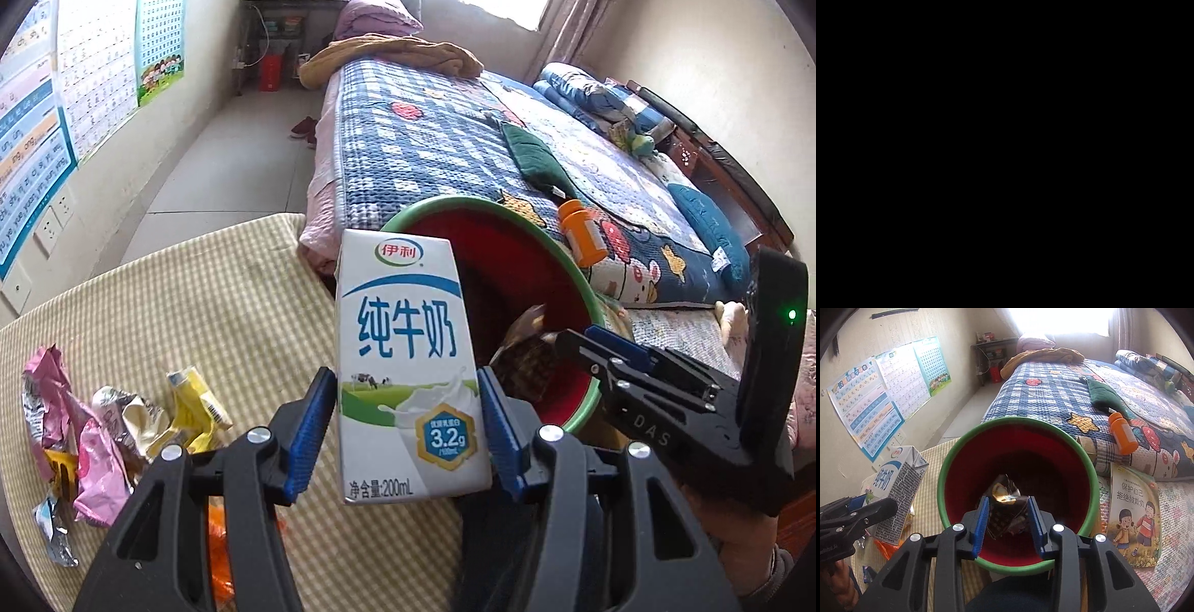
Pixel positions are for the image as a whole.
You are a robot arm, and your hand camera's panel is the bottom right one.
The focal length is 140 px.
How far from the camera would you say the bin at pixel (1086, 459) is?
I'd estimate 18.7 centimeters.

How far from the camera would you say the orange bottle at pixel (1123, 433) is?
Its depth is about 27.5 centimeters.

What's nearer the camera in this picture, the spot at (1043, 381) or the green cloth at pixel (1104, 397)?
It's the green cloth at pixel (1104, 397).

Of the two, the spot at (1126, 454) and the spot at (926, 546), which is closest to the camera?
The spot at (926, 546), I think.

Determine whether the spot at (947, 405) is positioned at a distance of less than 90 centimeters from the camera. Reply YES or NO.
NO

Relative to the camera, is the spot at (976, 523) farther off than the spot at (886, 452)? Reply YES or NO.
NO

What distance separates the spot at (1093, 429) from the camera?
Roughly 33.7 centimeters from the viewpoint.

